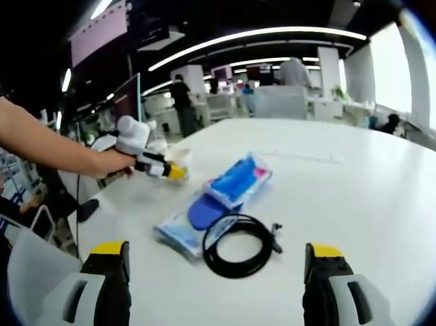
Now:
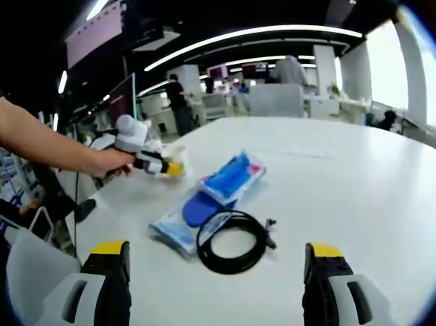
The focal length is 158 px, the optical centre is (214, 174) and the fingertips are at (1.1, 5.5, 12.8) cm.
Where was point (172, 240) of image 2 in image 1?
[177, 243]
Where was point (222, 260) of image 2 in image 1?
[228, 264]
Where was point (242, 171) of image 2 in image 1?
[249, 174]
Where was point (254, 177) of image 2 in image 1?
[260, 181]
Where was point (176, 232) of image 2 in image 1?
[182, 234]
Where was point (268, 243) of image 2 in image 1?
[274, 247]
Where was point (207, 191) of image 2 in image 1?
[213, 194]
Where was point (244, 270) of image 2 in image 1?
[250, 274]
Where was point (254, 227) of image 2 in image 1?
[260, 231]
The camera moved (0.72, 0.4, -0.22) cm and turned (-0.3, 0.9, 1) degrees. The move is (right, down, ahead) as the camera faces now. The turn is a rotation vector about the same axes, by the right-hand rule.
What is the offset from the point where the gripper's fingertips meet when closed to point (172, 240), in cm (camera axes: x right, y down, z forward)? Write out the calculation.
Same point in image 1: (177, 243)
Lens distortion: small
With the camera's turn undone = (177, 243) rotated by (0.3, -0.9, -1) degrees = (176, 243)
Disparity in x = 176 − 172 = 4 px, too small to triangulate
Depth ≈ 23.3 cm
Right of the camera ≈ -6.8 cm
Down from the camera ≈ 10.6 cm
Offset = (right, down, depth) − fingertips = (-6.8, 10.6, 23.3) − (1.1, 5.5, 12.8) = (-7.9, 5.1, 10.5) cm
Between the fingers? no
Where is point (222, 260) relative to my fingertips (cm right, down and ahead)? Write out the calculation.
Same point in image 1: (228, 264)
Lens distortion: too large to triangulate
Depth ≈ 20.0 cm
Right of the camera ≈ 1.1 cm
Down from the camera ≈ 12.1 cm
Offset = (right, down, depth) − fingertips = (1.1, 12.1, 20.0) − (1.1, 5.5, 12.8) = (0.0, 6.6, 7.2) cm
Between the fingers? no
